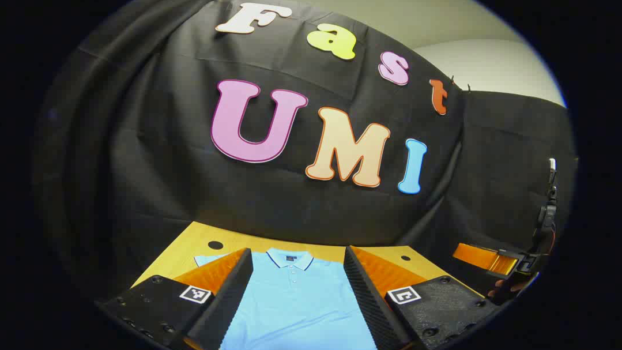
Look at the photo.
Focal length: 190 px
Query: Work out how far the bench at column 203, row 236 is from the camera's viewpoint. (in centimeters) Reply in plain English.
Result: Looking through the camera, the bench at column 203, row 236 is about 54.5 cm away.
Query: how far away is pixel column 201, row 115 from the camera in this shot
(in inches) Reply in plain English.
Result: The camera is separated from pixel column 201, row 115 by 21.4 in.
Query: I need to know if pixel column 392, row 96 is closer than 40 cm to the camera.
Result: No.
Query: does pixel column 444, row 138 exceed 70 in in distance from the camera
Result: No.
